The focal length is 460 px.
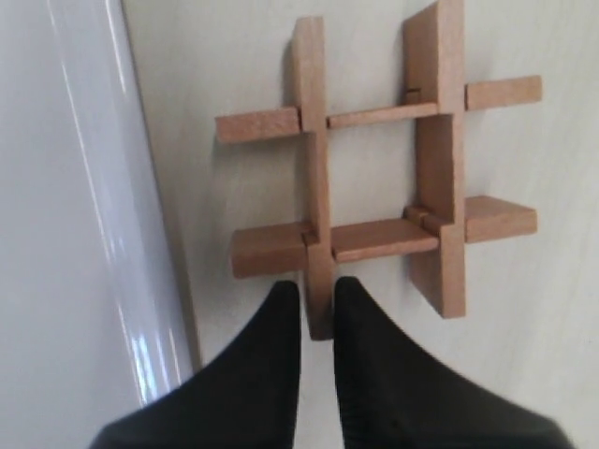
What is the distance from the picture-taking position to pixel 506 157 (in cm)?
13.8

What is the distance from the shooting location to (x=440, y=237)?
0.12m

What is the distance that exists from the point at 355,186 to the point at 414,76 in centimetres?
3.4

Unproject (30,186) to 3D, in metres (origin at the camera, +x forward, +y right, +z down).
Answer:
(0.122, -0.070, -0.005)

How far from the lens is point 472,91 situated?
0.371ft

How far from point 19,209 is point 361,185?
9.3 centimetres

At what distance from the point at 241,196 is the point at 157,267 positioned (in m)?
0.03

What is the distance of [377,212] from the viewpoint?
0.14m

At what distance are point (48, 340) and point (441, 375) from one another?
4.31 inches

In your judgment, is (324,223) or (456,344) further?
(456,344)

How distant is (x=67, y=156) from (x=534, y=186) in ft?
0.44

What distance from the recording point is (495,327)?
14.9cm

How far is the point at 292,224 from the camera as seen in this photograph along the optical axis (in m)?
0.13

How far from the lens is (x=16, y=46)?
0.377ft

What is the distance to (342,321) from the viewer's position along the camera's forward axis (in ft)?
0.32

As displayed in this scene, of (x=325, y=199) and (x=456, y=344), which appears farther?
(x=456, y=344)

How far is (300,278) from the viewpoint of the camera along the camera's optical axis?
0.444ft

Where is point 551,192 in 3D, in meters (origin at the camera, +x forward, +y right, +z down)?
(0.142, 0.077, -0.004)

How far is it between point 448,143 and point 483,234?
26 millimetres

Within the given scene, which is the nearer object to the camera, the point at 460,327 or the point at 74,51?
the point at 74,51

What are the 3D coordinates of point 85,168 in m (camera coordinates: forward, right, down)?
(0.122, -0.056, -0.010)
